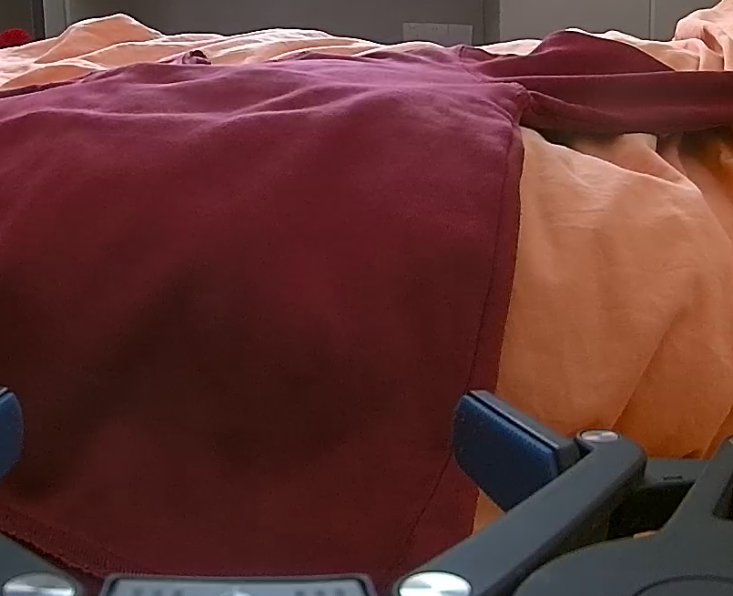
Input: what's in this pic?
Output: A maroon garment is draped over peach-orange bedding, with a dark gripper with blue pads in the foreground.
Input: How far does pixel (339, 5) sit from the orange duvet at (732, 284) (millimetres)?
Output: 2351 mm
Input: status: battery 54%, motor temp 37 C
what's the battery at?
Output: Battery is at 54%.
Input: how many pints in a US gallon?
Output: 8 pints
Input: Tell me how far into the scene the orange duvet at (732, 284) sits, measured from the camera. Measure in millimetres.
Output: 232 mm
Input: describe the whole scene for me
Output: A dark red piece of clothing, with what looks like a sleeve stretched out to the right, lies over rumpled peach-orange fabric and hangs down its near side. The gripper's dark arms and blue-padded fingers show along the bottom edge. Behind the bedding is a plain grey background with a small pale rectangular panel.
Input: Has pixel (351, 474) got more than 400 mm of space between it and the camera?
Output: no
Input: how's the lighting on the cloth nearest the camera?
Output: It's dim, with a dark shadow across the lower part of the cloth.
